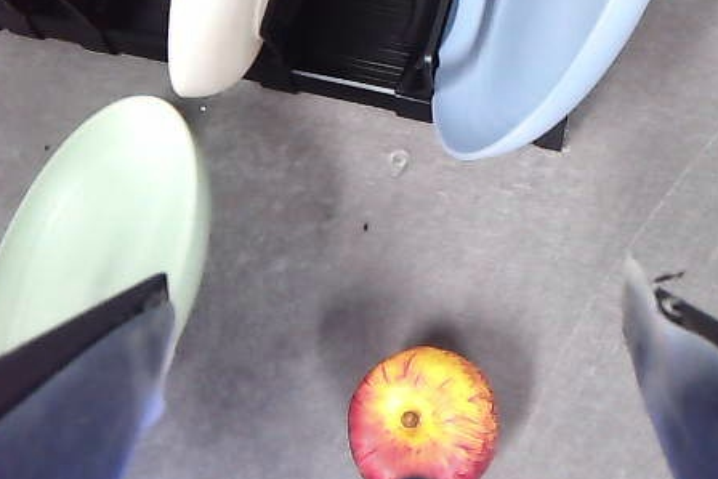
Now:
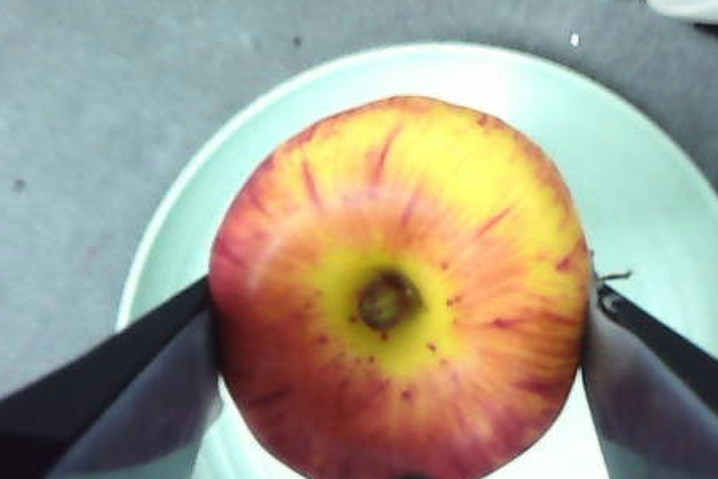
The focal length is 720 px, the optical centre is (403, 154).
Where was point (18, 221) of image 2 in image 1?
out of view
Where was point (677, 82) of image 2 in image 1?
[261, 118]
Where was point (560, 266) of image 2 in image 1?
moved
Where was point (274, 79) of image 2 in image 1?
[37, 173]
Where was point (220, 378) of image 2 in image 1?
on the gripper
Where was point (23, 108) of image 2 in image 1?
out of view
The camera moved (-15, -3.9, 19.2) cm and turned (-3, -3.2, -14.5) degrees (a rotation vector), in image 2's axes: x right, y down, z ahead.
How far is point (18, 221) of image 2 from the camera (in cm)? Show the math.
Same point in image 1: out of view, so can't triangulate
Estimated depth: about 28.0 cm
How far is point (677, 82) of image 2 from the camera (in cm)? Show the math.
Same point in image 1: (261, 118)
Lens distortion: small
Corrected for the turn = (261, 118) rotated by (3, 3.2, 14.5) degrees = (319, 52)
Parallax in x = 319 - 677 = -358 px
Pixels from centre = 319 - 403 = -84 px
Depth = (focal length * move right - pixels from centre * move ahead) / parallax = (720 * (-15) - (-84) * 19.2) / (-358) = (-10800 - (-1612.8)) / (-358) = -9187.2 / (-358) = 25.7 cm
